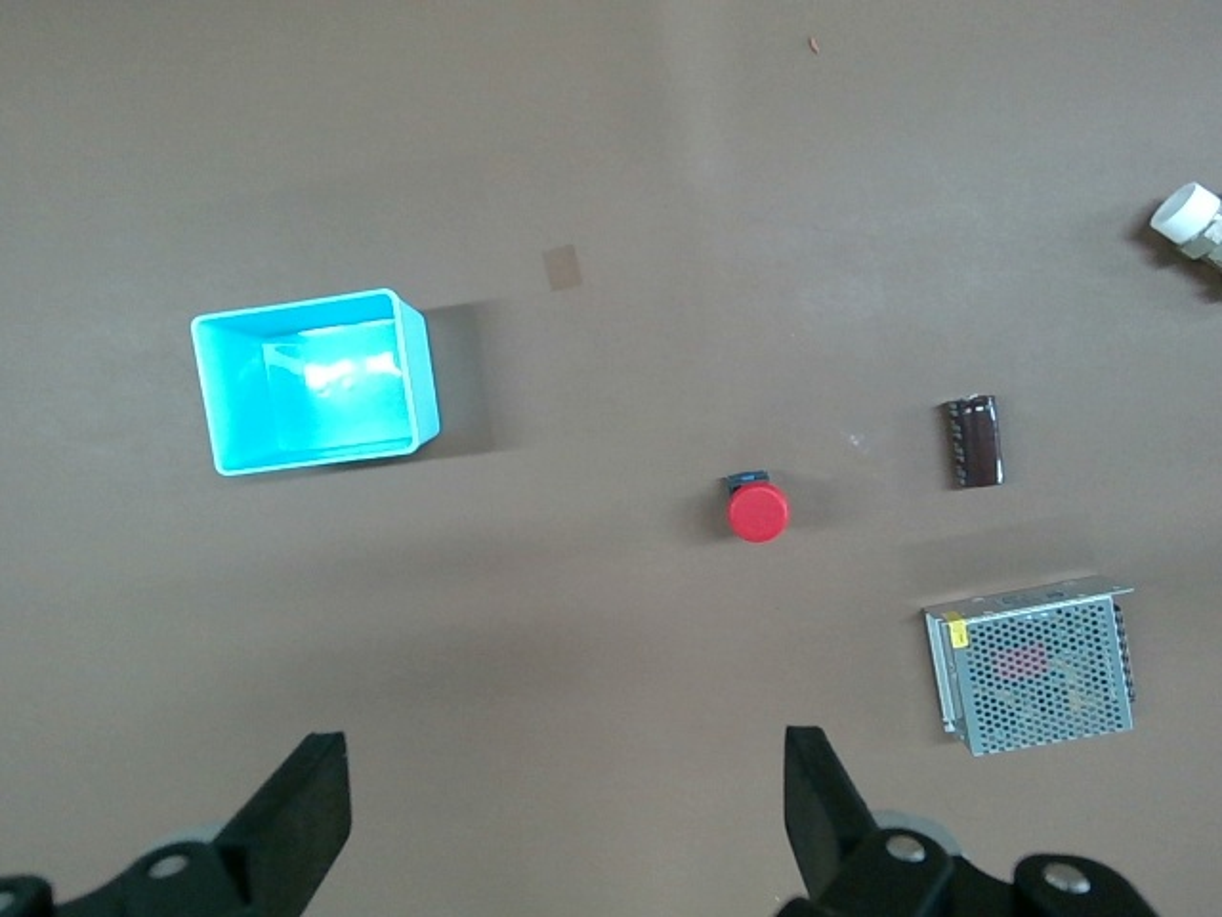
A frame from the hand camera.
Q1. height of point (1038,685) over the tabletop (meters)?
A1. 0.033

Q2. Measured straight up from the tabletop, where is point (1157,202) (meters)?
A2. 0.000

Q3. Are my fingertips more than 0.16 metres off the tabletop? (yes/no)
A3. yes

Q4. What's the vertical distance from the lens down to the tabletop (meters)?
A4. 0.545

